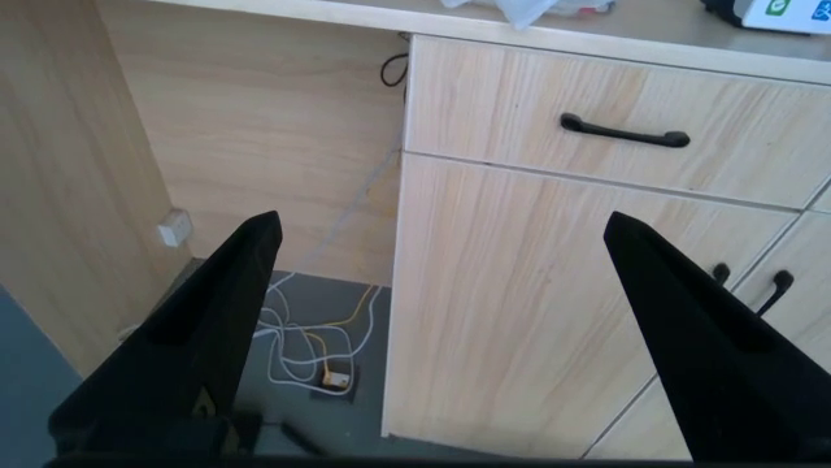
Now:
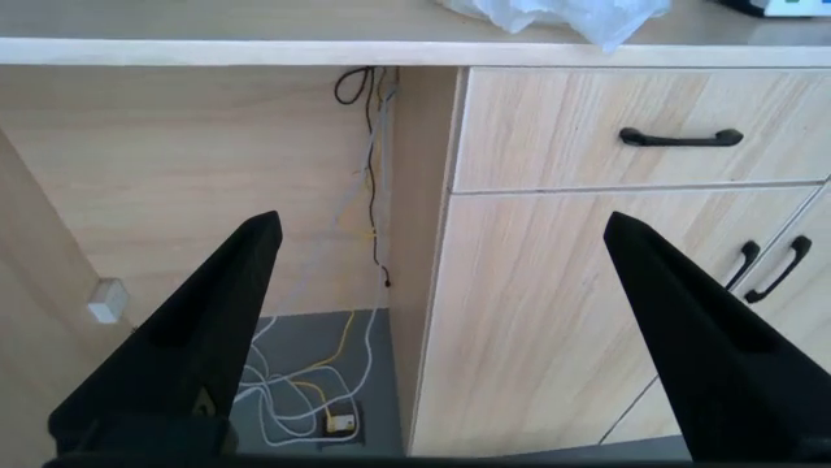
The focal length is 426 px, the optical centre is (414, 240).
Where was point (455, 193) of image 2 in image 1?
[407, 151]
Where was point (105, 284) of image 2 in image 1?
[175, 212]
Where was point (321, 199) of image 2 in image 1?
[358, 171]
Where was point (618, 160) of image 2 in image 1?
[562, 145]
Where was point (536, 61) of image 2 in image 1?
[470, 35]
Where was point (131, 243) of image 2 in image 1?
[199, 181]
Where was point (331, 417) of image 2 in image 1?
[329, 372]
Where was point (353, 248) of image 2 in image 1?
[383, 224]
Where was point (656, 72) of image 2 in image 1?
[591, 60]
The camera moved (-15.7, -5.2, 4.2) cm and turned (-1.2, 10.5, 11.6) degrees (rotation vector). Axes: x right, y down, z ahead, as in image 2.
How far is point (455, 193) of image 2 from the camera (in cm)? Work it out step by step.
In image 1: (407, 151)
Lens distortion: small
With the camera's turn undone = (407, 151) rotated by (1.2, -10.5, -11.6) degrees = (309, 151)
Disparity in x = 309 - 455 = -146 px
Pixels from centre = 309 - 414 = -105 px
Depth = (focal length · move right - pixels from centre · move ahead) / disparity = (426 · (-15.7) - (-105) · 4.2) / (-146) = (-6688.2 - (-441)) / (-146) = -6247.2 / (-146) = 42.8 cm
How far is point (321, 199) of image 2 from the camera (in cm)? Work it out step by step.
In image 1: (358, 171)
Lens distortion: small
With the camera's turn undone = (358, 171) rotated by (1.2, -10.5, -11.6) degrees = (261, 180)
Disparity in x = 261 - 321 = -60 px
Pixels from centre = 261 - 414 = -153 px
Depth = (focal length · move right - pixels from centre · move ahead) / disparity = (426 · (-15.7) - (-153) · 4.2) / (-60) = (-6688.2 - (-642.6)) / (-60) = -6045.6 / (-60) = 100.8 cm
